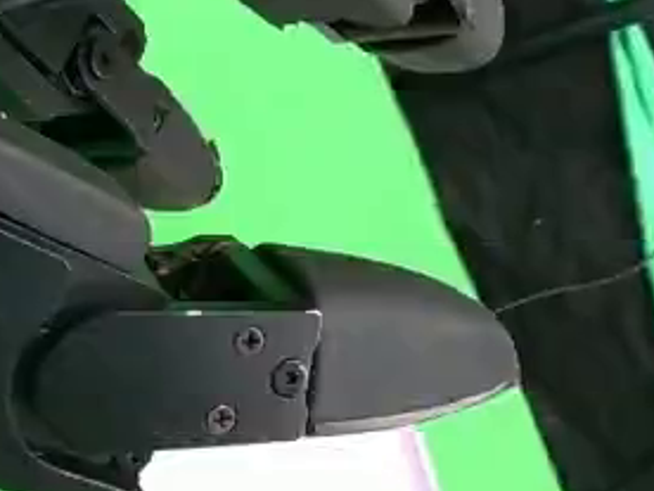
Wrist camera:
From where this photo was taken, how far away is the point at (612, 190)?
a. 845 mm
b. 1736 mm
a.
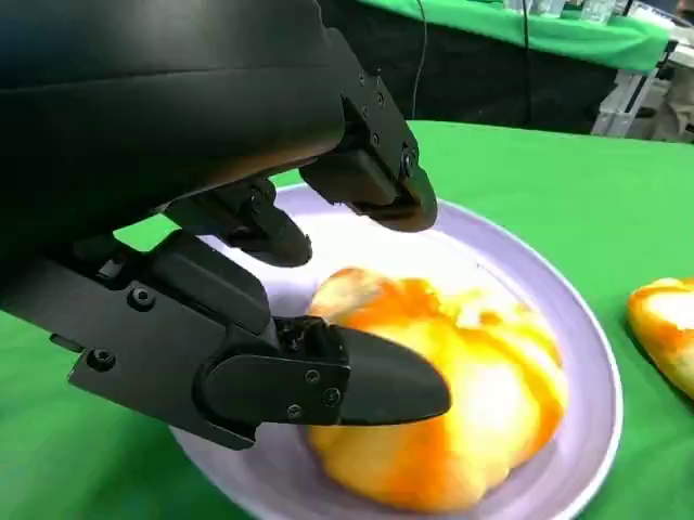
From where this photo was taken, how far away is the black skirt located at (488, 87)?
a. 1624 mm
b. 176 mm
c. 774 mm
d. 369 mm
c.
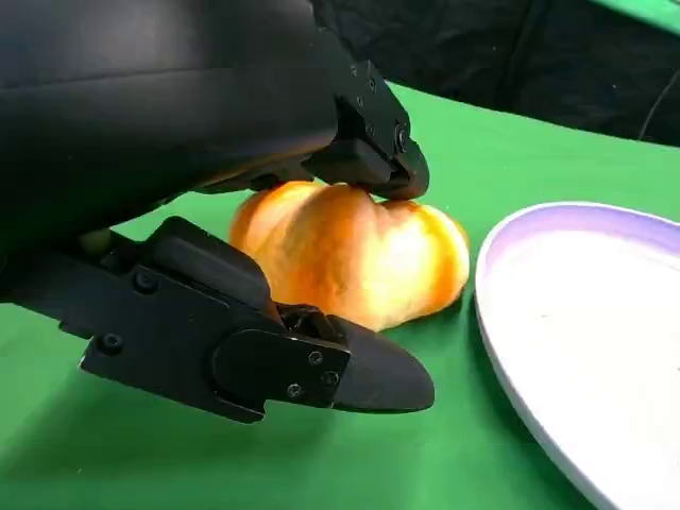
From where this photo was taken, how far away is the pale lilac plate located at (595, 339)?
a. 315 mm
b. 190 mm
b.
